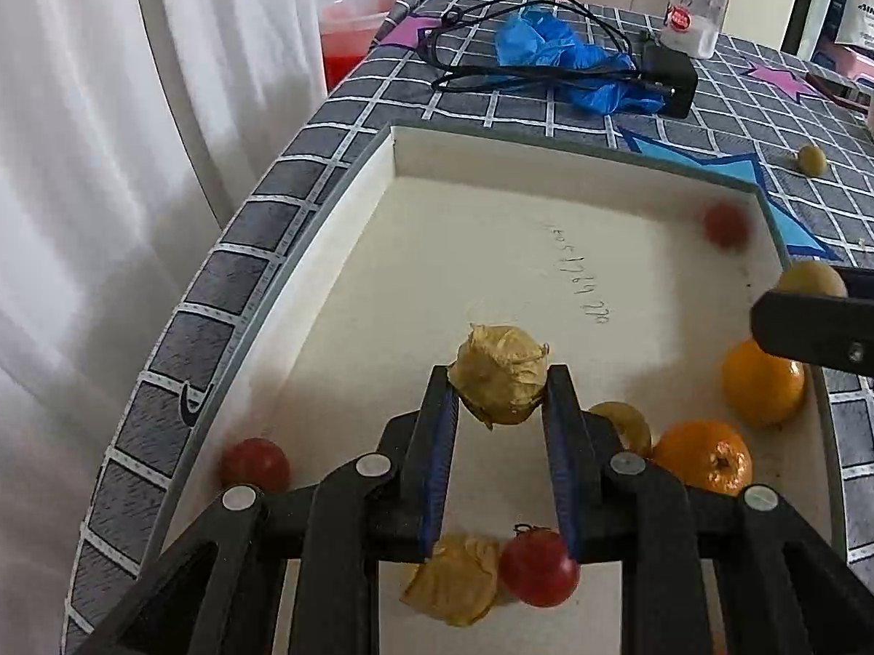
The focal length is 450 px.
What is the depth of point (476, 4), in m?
0.49
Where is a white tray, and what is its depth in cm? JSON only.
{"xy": [392, 186], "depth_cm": 24.2}
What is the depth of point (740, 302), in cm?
19.8
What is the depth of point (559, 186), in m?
0.24
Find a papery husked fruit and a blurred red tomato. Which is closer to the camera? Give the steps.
Papery husked fruit: pixel (501, 379), depth ≈ 10.6 cm
Blurred red tomato: pixel (725, 223), depth ≈ 21.9 cm
Comparison: 10.6 < 21.9
Closer: papery husked fruit
